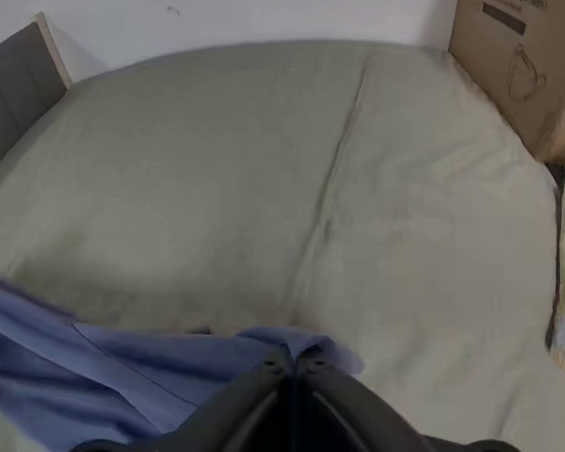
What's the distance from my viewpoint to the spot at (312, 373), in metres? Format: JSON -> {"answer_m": 0.084}
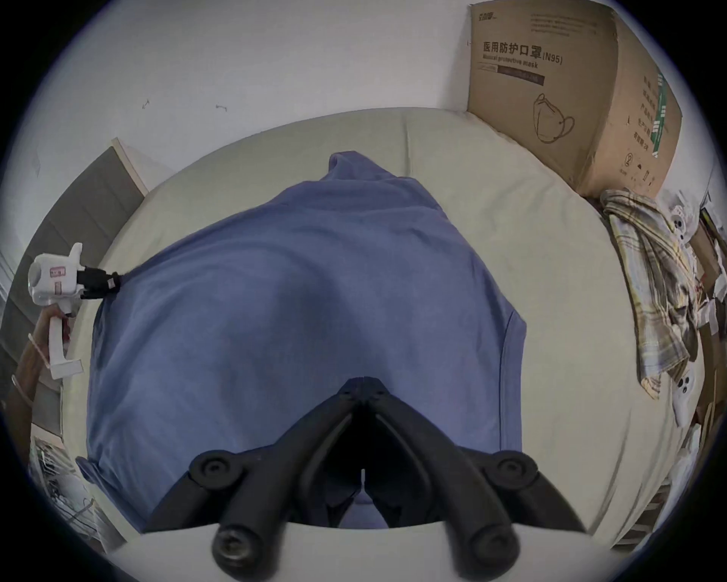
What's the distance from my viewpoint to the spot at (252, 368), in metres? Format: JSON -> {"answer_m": 0.158}
